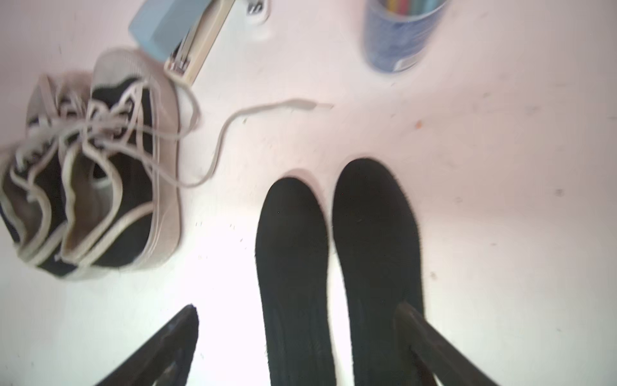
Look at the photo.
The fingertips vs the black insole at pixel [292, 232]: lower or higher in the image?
lower

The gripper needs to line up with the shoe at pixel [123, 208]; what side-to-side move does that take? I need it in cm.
left 16.6cm

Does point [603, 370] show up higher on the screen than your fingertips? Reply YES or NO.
NO

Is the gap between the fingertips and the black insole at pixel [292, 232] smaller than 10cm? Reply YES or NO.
NO

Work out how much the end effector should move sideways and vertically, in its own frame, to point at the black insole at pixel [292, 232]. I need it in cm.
left 0.8cm; down 4.9cm

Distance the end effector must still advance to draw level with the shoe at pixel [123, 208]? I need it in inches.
roughly 4.4in

